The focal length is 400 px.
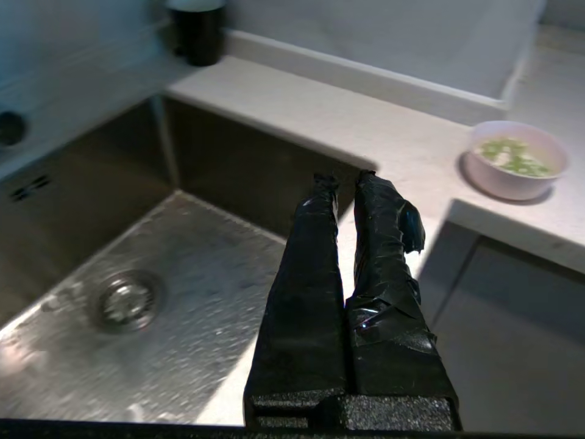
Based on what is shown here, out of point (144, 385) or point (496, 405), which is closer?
point (144, 385)

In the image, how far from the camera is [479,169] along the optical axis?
47.3cm

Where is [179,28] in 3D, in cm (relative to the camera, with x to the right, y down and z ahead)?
(-18.3, -31.1, 65.0)

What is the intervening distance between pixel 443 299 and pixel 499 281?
0.102 meters

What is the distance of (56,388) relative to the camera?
508 mm

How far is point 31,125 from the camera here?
55.6 centimetres

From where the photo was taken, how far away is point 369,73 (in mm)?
621

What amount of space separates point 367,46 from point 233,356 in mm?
497

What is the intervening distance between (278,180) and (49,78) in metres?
0.373

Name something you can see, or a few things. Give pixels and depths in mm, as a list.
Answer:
- bowl (516, 160): 493 mm

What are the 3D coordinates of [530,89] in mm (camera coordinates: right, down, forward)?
(411, -225, 683)

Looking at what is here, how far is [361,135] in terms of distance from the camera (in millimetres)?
566

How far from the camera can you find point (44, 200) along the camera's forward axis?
21.39 inches

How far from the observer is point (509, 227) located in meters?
0.465

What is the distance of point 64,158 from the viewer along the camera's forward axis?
549mm

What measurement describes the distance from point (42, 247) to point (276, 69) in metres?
0.465
